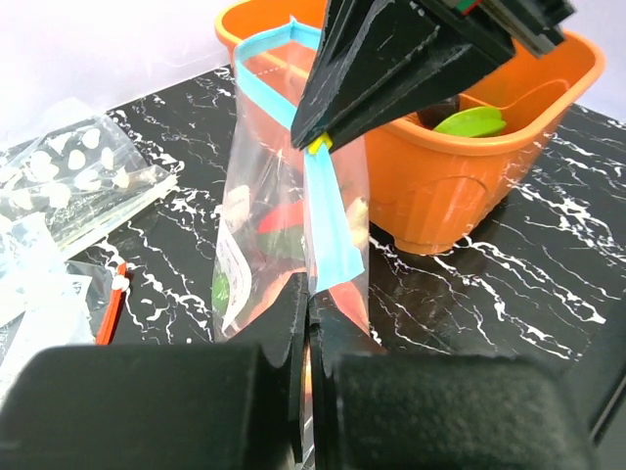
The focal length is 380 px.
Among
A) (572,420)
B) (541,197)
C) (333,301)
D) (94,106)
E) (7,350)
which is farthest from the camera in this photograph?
(94,106)

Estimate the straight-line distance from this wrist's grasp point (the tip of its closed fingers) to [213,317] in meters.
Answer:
0.25

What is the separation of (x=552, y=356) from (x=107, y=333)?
0.42m

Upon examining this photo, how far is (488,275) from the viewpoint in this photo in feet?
1.35

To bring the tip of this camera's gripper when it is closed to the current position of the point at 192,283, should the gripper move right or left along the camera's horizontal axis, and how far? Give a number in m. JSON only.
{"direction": "left", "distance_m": 0.128}

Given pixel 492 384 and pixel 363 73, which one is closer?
pixel 492 384

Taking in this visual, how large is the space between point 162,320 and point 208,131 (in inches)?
12.48

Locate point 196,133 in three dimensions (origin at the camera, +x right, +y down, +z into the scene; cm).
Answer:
(-17.9, -15.9, 57.5)

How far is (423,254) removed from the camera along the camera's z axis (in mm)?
426

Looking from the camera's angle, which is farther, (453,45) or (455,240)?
(455,240)

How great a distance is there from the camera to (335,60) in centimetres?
14.5

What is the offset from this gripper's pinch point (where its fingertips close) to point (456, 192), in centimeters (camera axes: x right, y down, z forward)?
(12.6, -6.0, 18.4)

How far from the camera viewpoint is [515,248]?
1.424 ft

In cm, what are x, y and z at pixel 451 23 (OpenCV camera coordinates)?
(4.1, -6.4, 11.3)

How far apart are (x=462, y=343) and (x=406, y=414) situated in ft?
1.19

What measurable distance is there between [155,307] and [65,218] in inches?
6.83

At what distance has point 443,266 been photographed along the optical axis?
0.42 metres

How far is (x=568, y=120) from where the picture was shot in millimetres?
595

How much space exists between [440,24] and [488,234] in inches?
14.65

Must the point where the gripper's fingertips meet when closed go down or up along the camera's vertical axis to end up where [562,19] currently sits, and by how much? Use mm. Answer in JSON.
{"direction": "up", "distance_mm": 93}

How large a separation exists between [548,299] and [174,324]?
1.249ft

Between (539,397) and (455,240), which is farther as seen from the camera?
(455,240)

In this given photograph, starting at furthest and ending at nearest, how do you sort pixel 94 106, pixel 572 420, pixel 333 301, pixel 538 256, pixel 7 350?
1. pixel 94 106
2. pixel 538 256
3. pixel 7 350
4. pixel 333 301
5. pixel 572 420

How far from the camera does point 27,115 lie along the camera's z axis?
0.55 metres

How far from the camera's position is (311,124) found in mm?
155

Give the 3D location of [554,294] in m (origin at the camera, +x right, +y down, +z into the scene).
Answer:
(0.251, 0.058, 0.395)

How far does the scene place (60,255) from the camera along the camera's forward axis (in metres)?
0.40
